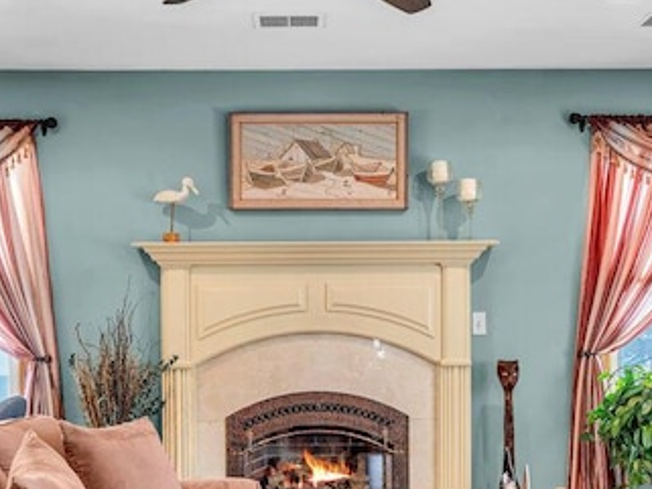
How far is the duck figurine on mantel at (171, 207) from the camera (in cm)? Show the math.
Opposite edges: (188, 176), (163, 241)
Physical size: about 35.7 cm
Size in pixels = sqrt((188 - 163)^2 + (241 - 176)^2) = 70 px
Focal length: about 780 px
Depth = focal length * physical size / size in pixels = 780 * 35.7 / 70 = 397.8 cm
